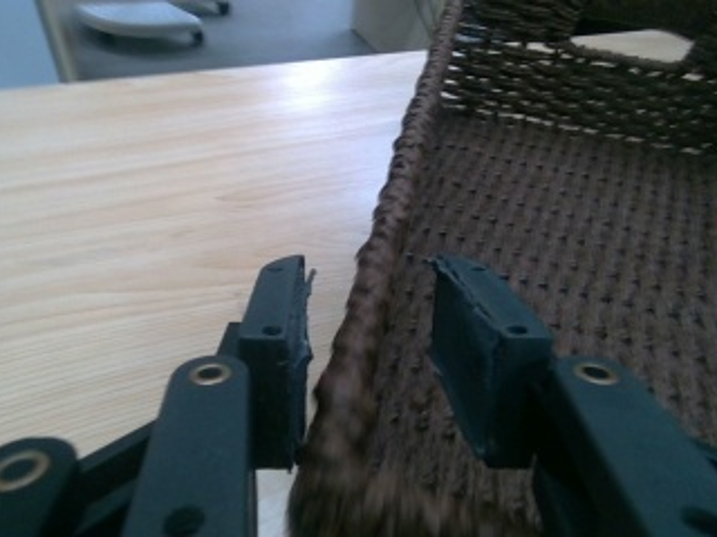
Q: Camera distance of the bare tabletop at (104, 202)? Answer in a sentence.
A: The distance from the camera to the bare tabletop at (104, 202) is 11.2 inches.
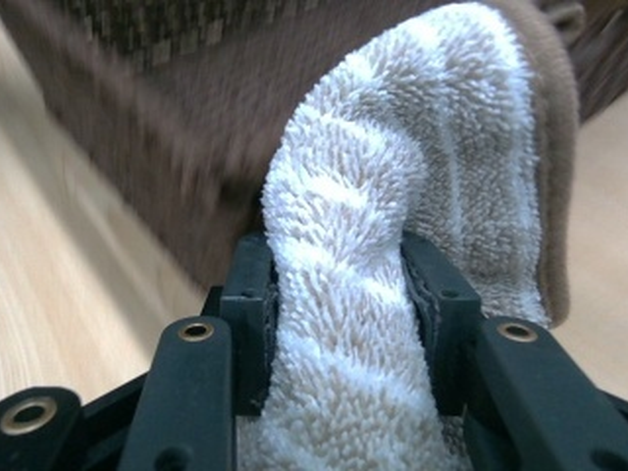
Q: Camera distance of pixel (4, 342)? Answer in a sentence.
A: The distance from the camera to pixel (4, 342) is 7.7 inches.
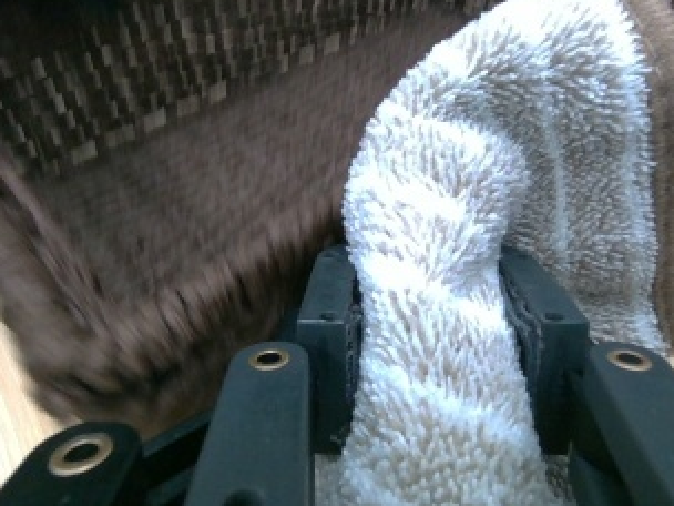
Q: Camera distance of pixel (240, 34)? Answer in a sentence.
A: The distance from the camera to pixel (240, 34) is 13.0 inches.
